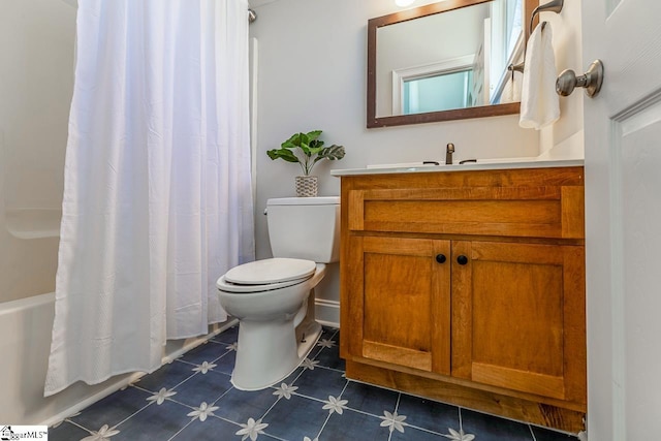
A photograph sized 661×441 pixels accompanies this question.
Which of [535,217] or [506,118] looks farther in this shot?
[506,118]

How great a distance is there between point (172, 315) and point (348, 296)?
0.77 metres

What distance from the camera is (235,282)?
104 centimetres

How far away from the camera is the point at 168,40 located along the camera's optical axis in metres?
1.15

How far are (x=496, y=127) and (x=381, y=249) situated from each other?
0.90 metres

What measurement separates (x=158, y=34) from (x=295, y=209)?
2.93 ft

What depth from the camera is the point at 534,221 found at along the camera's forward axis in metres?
0.84

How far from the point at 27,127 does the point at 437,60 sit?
2033 millimetres

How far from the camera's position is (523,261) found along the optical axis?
85 cm

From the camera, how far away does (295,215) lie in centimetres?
145

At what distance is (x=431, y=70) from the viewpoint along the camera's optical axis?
147 centimetres

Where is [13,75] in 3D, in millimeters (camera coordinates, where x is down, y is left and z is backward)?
(-647, 1417, -1245)

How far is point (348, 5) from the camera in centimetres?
163

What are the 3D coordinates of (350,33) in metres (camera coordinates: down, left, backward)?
(-1.10, -0.12, -1.63)

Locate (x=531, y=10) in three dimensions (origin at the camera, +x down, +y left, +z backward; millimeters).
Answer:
(-948, -908, -1258)

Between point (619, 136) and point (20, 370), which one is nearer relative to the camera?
point (619, 136)

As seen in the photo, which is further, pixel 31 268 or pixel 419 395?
pixel 31 268

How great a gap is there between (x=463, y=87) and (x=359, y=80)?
0.56m

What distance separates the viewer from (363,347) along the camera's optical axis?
1.05 m

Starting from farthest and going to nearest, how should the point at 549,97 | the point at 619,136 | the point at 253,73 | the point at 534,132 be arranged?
the point at 253,73
the point at 534,132
the point at 549,97
the point at 619,136

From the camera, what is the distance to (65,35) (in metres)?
1.38

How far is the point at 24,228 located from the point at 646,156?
2.10m

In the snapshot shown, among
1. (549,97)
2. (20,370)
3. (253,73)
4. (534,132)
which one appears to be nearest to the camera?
(20,370)
